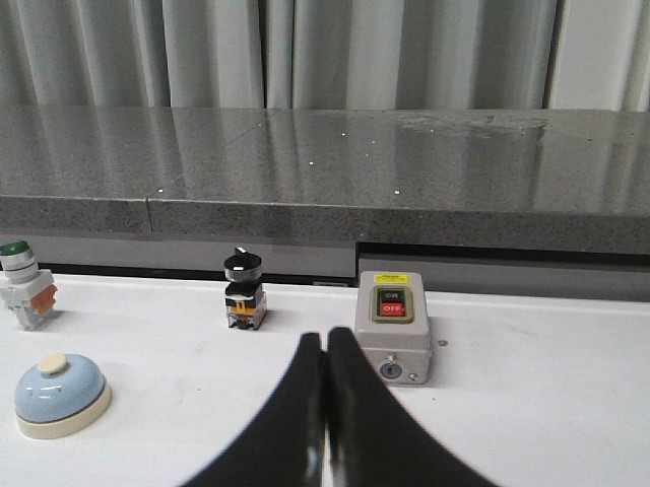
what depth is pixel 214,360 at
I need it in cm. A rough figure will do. 43
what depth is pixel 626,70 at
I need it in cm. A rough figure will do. 97
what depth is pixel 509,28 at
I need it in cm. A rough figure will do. 103
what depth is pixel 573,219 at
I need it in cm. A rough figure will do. 47
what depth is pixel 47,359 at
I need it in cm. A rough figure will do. 37
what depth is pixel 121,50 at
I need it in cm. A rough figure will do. 115
